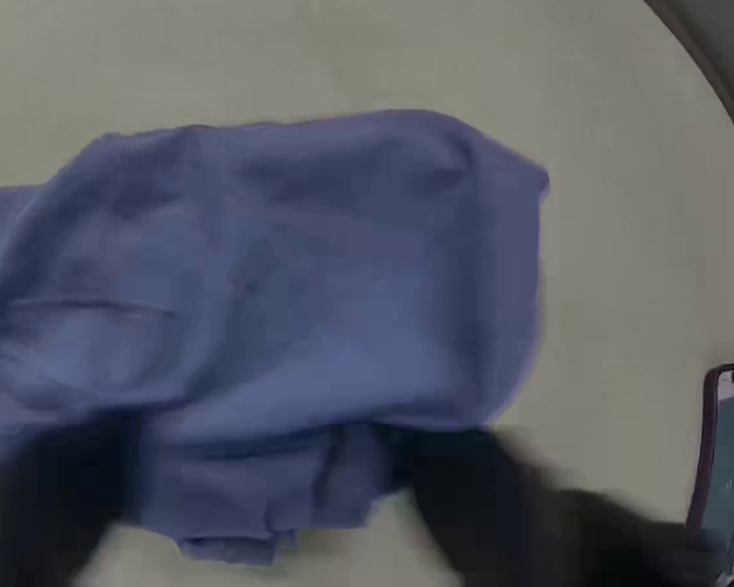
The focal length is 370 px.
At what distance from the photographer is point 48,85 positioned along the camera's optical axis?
161mm

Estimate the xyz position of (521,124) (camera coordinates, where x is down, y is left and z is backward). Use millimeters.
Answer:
(-108, -111, -226)

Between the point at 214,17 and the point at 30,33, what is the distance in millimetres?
188

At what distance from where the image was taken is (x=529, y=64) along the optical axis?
0.24 meters

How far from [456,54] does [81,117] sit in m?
0.26

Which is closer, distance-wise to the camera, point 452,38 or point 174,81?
point 174,81

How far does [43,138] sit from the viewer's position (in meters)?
0.15

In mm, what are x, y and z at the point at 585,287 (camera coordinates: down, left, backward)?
(0, -142, -218)

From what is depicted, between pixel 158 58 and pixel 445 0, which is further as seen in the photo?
pixel 445 0

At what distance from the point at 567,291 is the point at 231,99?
232 millimetres

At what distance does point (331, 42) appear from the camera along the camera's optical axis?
0.21 m

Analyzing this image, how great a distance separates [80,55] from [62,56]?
0.062 feet

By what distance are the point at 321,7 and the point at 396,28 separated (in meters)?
0.06

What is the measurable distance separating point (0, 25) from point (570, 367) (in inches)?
22.53

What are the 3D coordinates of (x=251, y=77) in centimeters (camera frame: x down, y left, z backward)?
(-13.0, 6.4, -19.1)

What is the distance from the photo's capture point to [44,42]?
0.17 meters

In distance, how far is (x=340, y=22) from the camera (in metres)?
0.21

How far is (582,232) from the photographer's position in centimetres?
22.4

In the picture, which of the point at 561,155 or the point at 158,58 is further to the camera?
the point at 561,155

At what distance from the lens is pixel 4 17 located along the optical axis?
0.17m

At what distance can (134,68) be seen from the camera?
176mm
